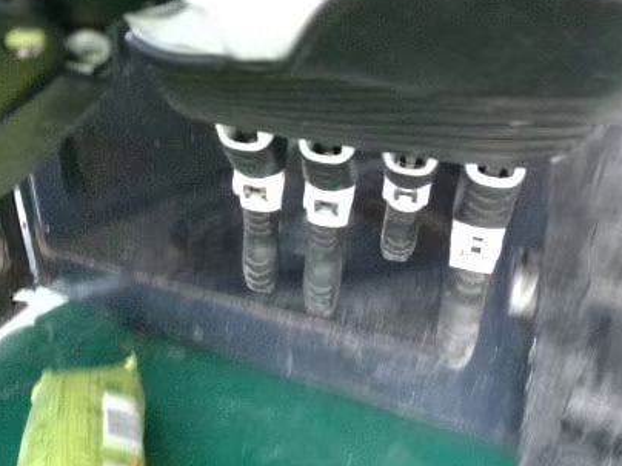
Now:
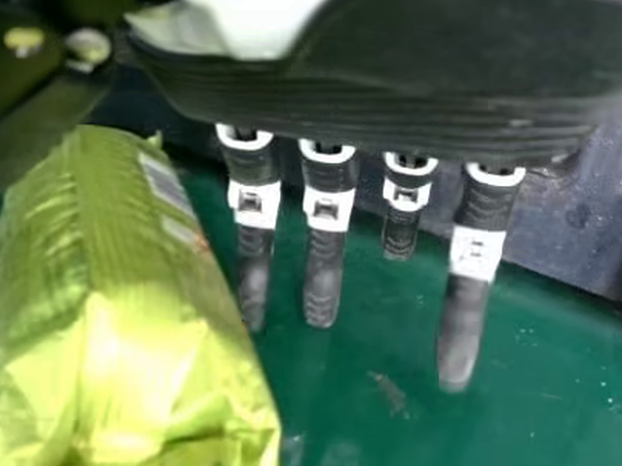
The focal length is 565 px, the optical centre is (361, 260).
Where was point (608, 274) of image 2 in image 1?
[502, 430]
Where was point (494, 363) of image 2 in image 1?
out of view
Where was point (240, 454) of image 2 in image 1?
out of view
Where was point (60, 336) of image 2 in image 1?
out of view
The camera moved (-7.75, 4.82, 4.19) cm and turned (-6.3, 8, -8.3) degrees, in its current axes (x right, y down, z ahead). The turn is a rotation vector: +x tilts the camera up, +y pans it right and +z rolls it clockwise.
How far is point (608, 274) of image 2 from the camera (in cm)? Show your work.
Match in image 1: (502, 430)
Lens distortion: too large to triangulate
Depth by eye ≈ 20.6 cm
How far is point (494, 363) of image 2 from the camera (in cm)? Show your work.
Match in image 1: out of view, so can't triangulate
Depth by eye ≈ 17.7 cm
